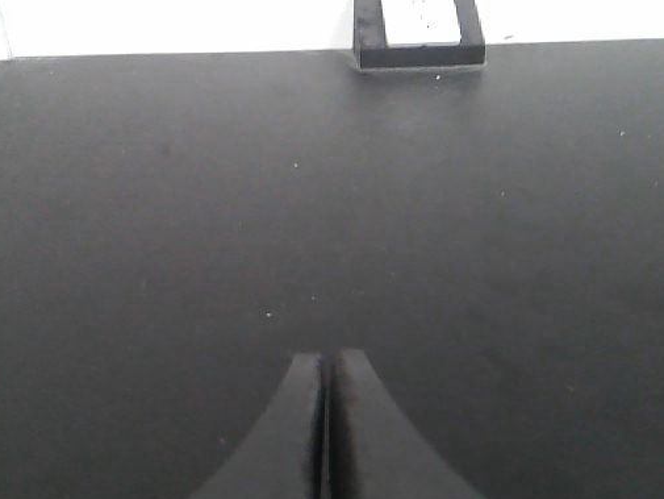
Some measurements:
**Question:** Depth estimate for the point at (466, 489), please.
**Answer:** 7.4 cm.

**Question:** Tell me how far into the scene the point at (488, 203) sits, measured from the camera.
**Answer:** 47.5 cm.

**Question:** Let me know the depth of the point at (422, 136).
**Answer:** 58.3 cm.

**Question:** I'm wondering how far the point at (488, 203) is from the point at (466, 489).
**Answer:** 41.7 cm.

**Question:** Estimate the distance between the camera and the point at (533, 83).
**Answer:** 70.3 cm.

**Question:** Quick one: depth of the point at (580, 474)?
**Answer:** 27.6 cm.

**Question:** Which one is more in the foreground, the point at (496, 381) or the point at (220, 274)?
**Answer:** The point at (496, 381).

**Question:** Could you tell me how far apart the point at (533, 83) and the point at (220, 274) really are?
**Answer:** 46.2 cm.

